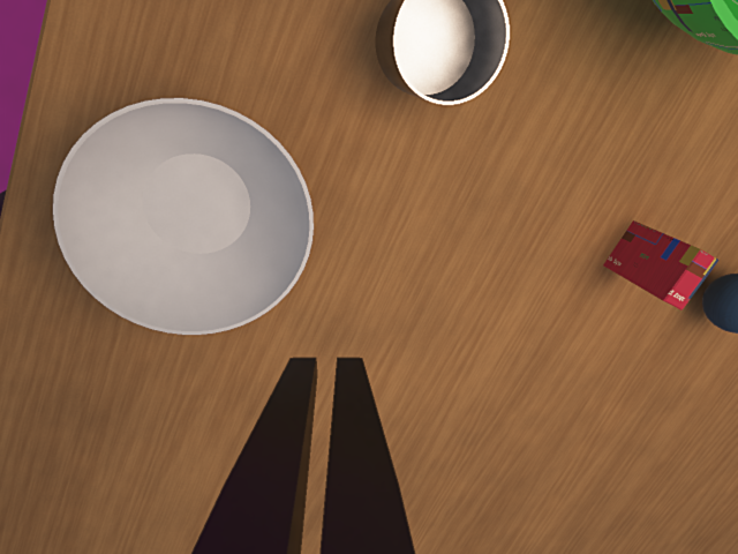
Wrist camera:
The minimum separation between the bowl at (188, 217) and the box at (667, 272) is 8.2 inches.
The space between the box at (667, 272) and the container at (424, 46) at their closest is 6.2 inches.
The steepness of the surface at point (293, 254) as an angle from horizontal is 61 degrees.
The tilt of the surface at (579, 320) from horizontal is 0 degrees.
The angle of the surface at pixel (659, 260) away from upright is 0 degrees.
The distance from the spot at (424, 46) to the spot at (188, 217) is 5.9 inches.
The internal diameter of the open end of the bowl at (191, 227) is 4.3 inches.
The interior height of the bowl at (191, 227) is 1.5 inches.
